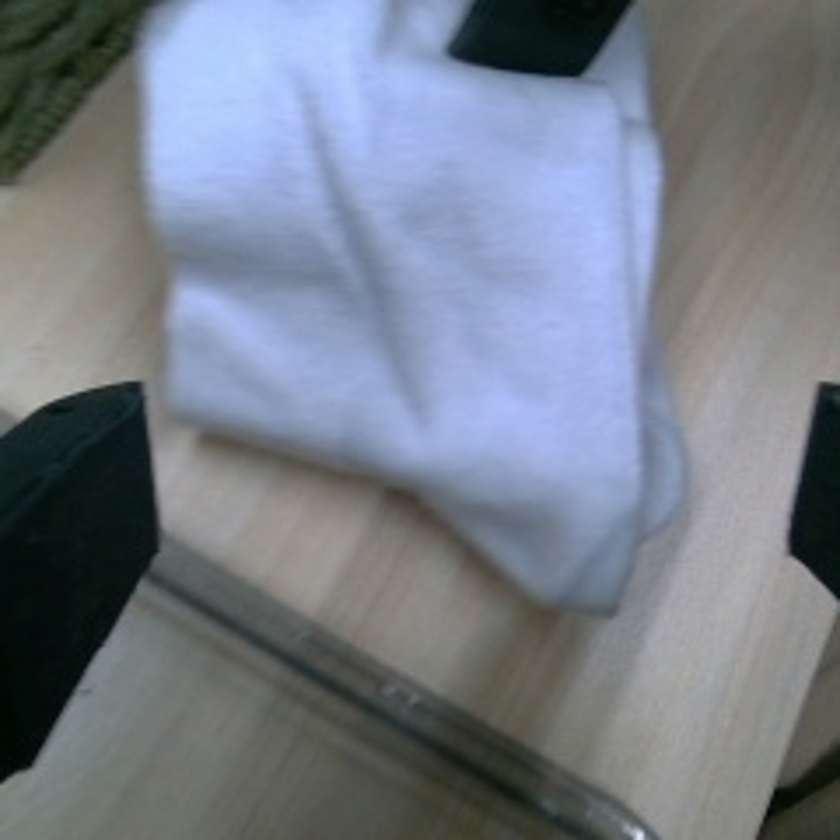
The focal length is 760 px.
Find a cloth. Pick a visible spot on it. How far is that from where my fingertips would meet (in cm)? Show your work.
Where the fingertips would meet: at (494, 433), depth ≈ 11.2 cm
Cloth: at (404, 197), depth ≈ 12.2 cm
Forward = object depth − fingertip depth = 12.2 − 11.2 = 1.0 cm
Right of the fingertips ≈ -1.3 cm
Down from the fingertips ≈ -3.8 cm
Total distance = √(forward² + right² + down²) = √(1.0² + (-1.3)² + (-3.8)²) = 4.1 cm
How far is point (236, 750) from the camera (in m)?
0.132
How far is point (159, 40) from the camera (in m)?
0.122
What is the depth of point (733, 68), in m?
0.187
